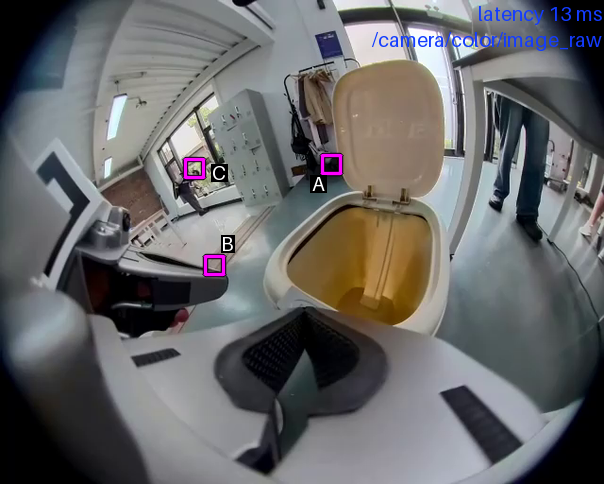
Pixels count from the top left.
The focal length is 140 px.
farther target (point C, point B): Point C
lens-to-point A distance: 179 cm
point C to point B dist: 374 cm
